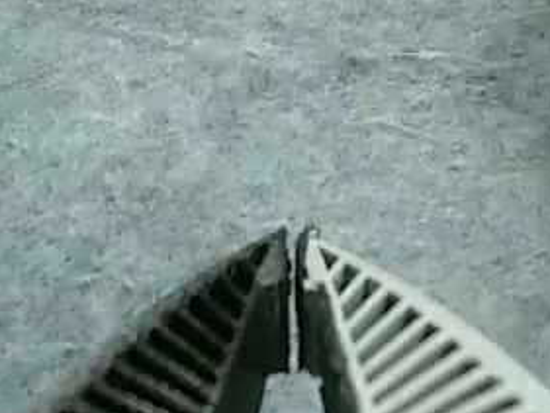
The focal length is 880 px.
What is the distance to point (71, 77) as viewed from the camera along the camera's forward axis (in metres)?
0.221

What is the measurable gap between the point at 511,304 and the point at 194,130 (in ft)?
0.272

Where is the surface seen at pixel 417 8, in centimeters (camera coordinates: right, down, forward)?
(3.5, -4.9, 21.4)

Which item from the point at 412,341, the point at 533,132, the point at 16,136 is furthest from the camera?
the point at 16,136

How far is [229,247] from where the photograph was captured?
195mm

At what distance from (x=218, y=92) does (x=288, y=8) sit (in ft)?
0.096

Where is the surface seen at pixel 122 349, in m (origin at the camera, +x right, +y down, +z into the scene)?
(-0.018, 0.016, 0.106)

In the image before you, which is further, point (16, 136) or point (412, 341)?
point (16, 136)

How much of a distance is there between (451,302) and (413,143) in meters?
0.038

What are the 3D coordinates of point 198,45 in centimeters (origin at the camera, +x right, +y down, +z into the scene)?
(-1.9, -4.0, 22.0)

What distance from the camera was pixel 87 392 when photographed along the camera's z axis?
0.099m

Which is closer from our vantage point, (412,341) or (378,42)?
(412,341)

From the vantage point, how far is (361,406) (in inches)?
3.78

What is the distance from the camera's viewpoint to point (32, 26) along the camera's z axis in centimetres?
23.0

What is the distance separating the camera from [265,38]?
218mm

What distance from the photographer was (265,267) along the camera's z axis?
123 mm

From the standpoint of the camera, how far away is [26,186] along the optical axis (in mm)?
210

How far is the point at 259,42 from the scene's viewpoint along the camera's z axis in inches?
8.56

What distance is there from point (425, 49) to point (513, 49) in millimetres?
21

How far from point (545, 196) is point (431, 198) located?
25mm

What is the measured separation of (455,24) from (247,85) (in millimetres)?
53

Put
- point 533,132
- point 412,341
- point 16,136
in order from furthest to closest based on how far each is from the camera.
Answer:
point 16,136 → point 533,132 → point 412,341

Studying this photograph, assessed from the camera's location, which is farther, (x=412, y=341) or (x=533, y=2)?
(x=533, y=2)
